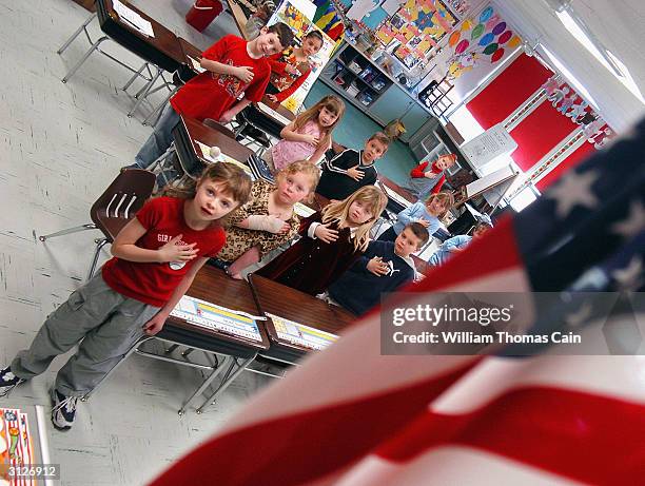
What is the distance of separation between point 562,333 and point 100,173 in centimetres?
463

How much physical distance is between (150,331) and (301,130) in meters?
2.81

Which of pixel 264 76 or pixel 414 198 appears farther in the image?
pixel 414 198

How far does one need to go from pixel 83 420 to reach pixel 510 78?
480 inches

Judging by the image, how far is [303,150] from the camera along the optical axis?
15.9 ft

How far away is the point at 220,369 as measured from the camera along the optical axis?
3244mm

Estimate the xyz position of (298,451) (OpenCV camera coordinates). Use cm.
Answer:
(-3, 27, 66)

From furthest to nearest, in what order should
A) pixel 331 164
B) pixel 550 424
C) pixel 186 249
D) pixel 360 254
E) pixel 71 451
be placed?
1. pixel 331 164
2. pixel 360 254
3. pixel 71 451
4. pixel 186 249
5. pixel 550 424

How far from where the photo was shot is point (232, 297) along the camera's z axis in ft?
10.2

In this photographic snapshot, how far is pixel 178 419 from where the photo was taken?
10.9 feet

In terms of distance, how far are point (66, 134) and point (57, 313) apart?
258cm

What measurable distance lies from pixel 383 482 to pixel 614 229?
1.24 feet

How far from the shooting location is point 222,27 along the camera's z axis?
32.5 ft

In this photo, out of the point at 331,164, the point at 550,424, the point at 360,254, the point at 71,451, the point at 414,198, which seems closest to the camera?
the point at 550,424

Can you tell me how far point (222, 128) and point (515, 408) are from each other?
4579mm

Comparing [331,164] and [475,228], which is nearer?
[331,164]

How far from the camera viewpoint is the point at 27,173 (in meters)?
3.91

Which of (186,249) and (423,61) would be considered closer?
(186,249)

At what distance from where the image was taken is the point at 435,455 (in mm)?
600

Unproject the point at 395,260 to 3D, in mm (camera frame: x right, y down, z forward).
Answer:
(595, 146, 4180)

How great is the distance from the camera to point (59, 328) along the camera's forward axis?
8.39 feet

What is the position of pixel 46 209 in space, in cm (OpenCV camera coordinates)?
(-205, -25, 382)

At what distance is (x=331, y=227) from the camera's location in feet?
12.4
